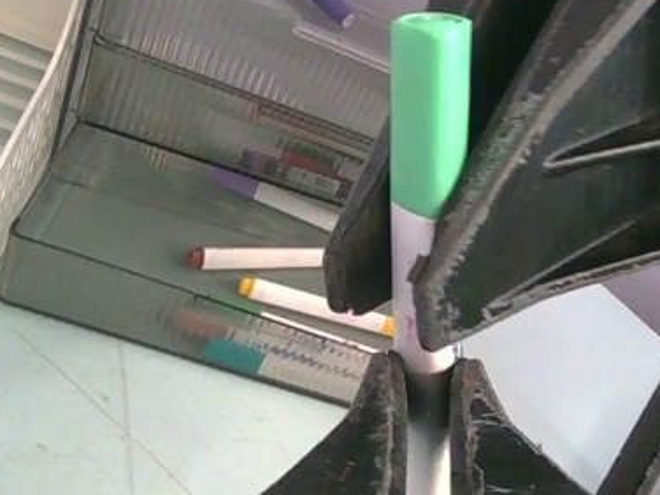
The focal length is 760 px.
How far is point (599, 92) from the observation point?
0.13 m

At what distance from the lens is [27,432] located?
1.171 feet

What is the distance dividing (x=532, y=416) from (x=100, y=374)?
275 mm

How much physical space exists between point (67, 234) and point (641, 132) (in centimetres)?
36.6

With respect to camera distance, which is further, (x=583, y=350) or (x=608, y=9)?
(x=583, y=350)

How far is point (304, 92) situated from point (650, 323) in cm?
44.4

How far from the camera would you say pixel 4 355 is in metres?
0.38

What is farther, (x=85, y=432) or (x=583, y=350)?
(x=583, y=350)

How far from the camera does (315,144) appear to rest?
0.44 metres

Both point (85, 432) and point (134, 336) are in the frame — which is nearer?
point (85, 432)

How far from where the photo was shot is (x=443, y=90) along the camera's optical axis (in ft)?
0.39

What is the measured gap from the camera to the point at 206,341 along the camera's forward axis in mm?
414

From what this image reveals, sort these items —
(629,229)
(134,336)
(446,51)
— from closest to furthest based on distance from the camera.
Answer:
(446,51), (629,229), (134,336)

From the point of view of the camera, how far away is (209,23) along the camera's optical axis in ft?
1.28

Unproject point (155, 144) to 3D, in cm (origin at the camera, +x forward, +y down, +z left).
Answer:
(44.0, -5.6, 9.4)

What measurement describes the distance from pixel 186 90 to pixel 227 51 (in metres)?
0.03

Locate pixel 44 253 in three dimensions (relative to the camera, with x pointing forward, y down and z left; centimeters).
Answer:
(37.2, 0.4, 12.9)

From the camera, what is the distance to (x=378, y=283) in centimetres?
13.2

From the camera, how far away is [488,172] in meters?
0.12

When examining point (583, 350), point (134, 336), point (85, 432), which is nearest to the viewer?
point (85, 432)

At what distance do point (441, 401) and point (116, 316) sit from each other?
30.5 centimetres

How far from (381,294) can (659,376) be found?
0.54 meters

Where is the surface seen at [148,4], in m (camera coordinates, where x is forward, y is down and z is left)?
(0.384, -0.116, 0.084)
